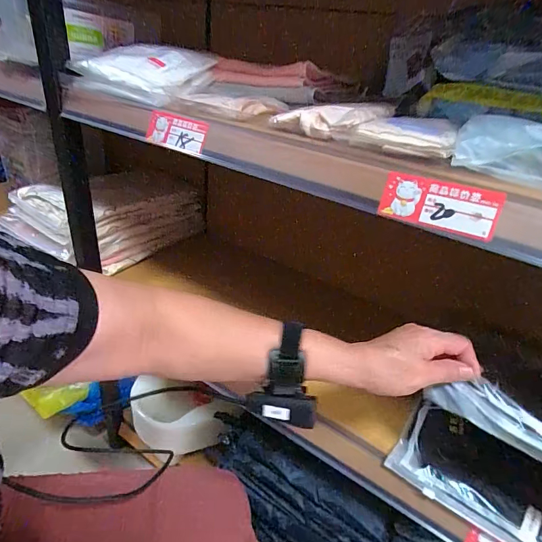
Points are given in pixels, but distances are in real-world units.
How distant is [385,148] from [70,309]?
0.289 meters

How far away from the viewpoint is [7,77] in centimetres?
60.7

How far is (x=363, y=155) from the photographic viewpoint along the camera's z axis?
34.2 centimetres

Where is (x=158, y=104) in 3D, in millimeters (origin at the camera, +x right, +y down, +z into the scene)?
(-138, -204, 452)

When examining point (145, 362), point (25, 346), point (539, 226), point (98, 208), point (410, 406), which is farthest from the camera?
point (98, 208)

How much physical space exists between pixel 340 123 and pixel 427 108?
0.133 metres

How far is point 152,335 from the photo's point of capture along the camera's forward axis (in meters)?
0.334

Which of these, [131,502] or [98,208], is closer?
[131,502]

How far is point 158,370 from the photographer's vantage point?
34.9cm

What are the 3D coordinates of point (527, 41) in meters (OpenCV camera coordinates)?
(0.245, -0.220, 0.349)

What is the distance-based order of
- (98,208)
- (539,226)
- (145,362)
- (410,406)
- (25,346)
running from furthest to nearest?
(98,208)
(410,406)
(145,362)
(539,226)
(25,346)

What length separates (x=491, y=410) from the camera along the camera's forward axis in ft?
1.148

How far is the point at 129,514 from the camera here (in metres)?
0.425

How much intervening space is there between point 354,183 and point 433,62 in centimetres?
19.7

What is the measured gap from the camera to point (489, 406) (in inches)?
13.89

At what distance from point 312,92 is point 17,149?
2.513 feet

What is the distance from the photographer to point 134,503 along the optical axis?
1.416ft

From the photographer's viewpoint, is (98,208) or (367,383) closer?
(367,383)

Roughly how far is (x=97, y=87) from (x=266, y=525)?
29.92 inches

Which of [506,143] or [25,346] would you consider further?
[506,143]

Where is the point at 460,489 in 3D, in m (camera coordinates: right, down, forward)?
(0.213, 0.244, 0.428)

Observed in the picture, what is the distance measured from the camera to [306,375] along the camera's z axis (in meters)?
0.362

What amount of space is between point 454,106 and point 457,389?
11.59 inches
